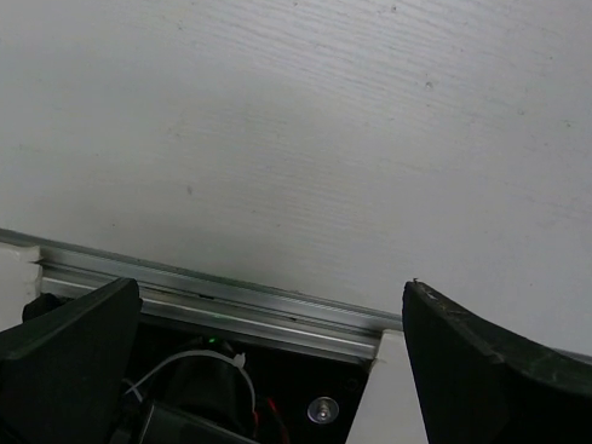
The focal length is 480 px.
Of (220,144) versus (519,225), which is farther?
(519,225)

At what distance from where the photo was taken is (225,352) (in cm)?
27.6

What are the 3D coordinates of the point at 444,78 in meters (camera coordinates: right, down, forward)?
(0.079, -0.077, 0.257)

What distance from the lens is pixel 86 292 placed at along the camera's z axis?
0.272 metres

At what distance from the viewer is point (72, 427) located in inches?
4.03

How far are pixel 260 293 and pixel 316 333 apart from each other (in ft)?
0.143

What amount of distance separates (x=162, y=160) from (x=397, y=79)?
0.133 meters

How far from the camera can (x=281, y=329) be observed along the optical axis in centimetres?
28.8

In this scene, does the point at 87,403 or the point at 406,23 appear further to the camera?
the point at 406,23

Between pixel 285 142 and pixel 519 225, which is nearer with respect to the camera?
pixel 285 142

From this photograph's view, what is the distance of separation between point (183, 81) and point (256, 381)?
0.180 meters

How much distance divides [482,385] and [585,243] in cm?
24.5

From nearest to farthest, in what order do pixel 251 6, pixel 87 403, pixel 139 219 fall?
pixel 87 403 < pixel 251 6 < pixel 139 219

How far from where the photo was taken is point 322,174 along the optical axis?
26.6 centimetres

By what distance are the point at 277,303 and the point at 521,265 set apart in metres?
0.149

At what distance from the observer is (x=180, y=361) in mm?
263

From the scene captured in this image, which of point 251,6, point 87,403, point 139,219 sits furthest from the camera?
point 139,219

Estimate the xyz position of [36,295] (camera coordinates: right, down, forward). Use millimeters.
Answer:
(-150, 43, 269)

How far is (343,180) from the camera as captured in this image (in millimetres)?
268

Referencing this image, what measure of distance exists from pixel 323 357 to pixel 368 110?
151mm

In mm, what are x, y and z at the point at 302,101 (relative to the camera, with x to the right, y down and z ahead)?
(3, -64, 255)

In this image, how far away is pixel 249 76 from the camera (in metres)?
0.250

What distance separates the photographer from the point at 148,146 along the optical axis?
0.256 metres
